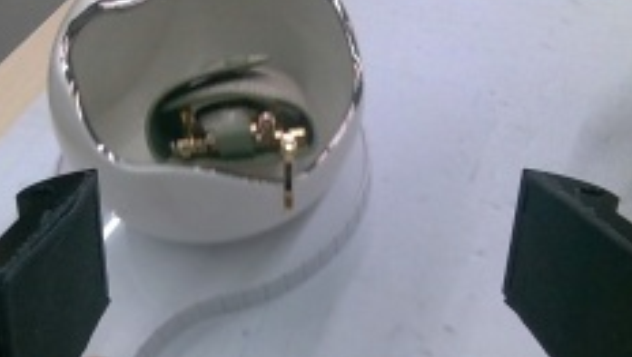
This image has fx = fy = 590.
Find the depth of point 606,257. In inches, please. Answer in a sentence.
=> Looking through the camera, point 606,257 is about 3.4 inches away.
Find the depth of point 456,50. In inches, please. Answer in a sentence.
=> Looking through the camera, point 456,50 is about 14.7 inches away.
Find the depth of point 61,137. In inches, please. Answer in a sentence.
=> Looking through the camera, point 61,137 is about 8.8 inches away.
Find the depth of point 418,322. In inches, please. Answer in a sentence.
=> Looking through the camera, point 418,322 is about 10.3 inches away.
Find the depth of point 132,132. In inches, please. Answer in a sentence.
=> Looking through the camera, point 132,132 is about 11.4 inches away.
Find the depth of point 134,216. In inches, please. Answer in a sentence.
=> Looking through the camera, point 134,216 is about 9.2 inches away.
